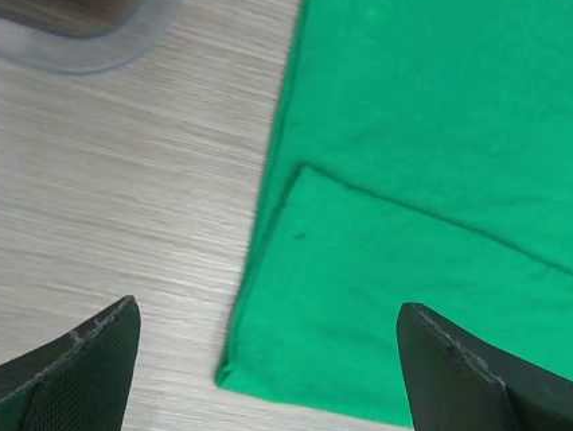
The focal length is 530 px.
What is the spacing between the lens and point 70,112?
0.956ft

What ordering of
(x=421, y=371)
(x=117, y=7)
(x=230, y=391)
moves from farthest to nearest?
(x=230, y=391) → (x=117, y=7) → (x=421, y=371)

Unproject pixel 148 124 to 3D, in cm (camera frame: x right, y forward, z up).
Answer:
(-7.7, 29.9, 5.1)

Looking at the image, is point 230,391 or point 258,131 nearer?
point 258,131

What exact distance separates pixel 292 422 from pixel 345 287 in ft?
0.33

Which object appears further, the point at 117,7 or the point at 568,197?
the point at 568,197

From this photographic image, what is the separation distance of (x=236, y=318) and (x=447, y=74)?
0.642ft

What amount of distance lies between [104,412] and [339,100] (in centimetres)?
23.9

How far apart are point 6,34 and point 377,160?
205mm

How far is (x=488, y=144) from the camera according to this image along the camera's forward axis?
1.091 feet

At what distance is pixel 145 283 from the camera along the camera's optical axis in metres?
0.32

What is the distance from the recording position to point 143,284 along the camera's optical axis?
12.38 inches

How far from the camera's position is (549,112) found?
335mm

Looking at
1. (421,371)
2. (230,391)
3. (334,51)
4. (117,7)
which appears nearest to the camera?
(421,371)

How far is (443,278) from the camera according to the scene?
343 millimetres

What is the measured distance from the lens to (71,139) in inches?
11.57

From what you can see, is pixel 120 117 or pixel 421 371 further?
pixel 120 117

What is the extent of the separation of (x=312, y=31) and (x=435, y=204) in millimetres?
128

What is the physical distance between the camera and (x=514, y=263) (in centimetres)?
34.9

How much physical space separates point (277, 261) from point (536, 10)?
21.7cm

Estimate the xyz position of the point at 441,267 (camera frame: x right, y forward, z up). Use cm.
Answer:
(10.1, 34.1, -3.4)

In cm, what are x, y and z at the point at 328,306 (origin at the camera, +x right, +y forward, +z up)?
(2.7, 33.4, -5.8)

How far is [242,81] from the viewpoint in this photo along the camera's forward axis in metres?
0.30
